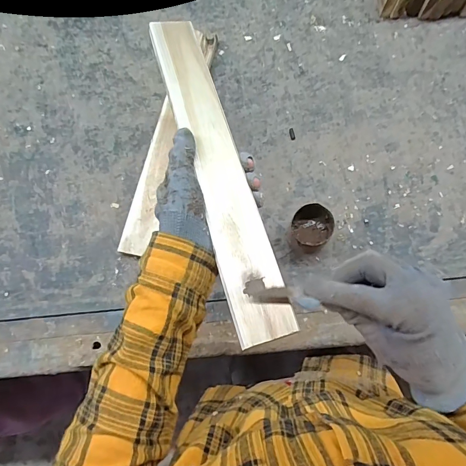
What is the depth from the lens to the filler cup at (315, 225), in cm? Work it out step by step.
Edges: (312, 203), (312, 253)
Physical span across the line of sight ≈ 6.6 cm
Span in the image = 253 - 203 = 50 px
Focal length ≈ 360 px
Depth = focal length · physical span / span in the image = 360 · 6.6 / 50 = 47.5 cm
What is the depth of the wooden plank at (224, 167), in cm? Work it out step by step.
Edges: (164, 21), (271, 340)
Physical span across the line of sight ≈ 32.3 cm
Span in the image = √((271 - 164)² + (340 - 21)²) = 336 px
Depth = focal length · physical span / span in the image = 360 · 32.3 / 336 = 34.6 cm
